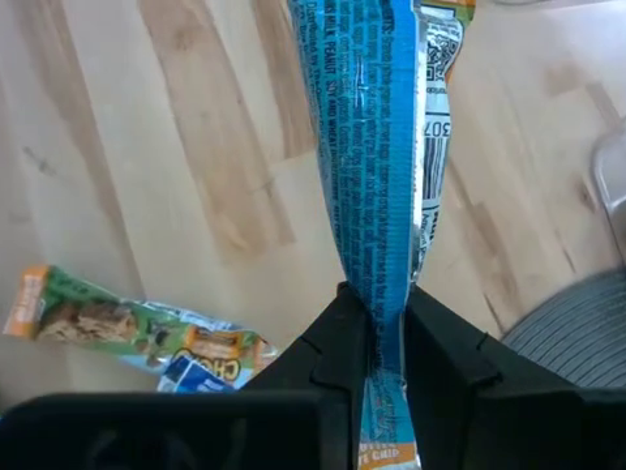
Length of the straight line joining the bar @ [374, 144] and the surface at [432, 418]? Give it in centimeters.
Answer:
approximately 5.2 centimeters
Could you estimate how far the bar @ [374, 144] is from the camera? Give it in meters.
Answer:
approximately 0.082 meters
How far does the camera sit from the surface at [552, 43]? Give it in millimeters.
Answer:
approximately 268 millimeters
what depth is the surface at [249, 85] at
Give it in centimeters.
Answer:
approximately 26.7 centimeters
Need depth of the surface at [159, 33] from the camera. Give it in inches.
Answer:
approximately 10.9 inches
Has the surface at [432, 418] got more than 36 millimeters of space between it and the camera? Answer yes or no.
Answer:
yes
